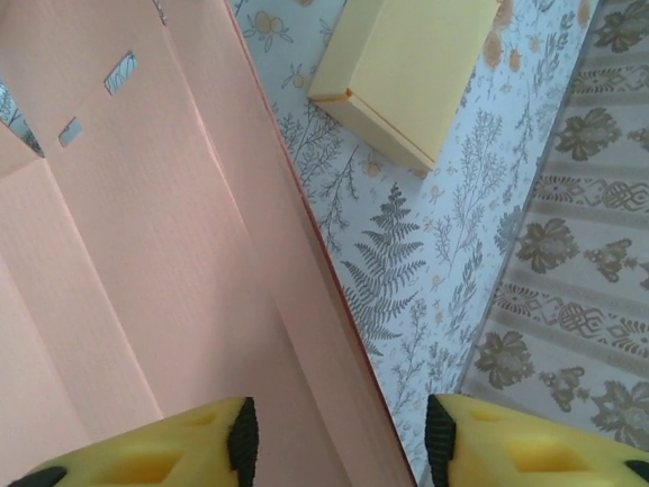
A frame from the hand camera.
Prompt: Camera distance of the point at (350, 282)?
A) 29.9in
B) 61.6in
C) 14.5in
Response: C

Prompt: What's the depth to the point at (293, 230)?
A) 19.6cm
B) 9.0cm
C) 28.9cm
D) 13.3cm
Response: B

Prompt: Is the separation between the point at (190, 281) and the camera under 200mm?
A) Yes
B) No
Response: A

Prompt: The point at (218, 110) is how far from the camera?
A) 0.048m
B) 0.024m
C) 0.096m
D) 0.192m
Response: C

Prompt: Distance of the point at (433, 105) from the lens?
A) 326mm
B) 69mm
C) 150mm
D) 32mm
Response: A

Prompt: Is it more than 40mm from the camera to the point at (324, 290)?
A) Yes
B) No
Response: A

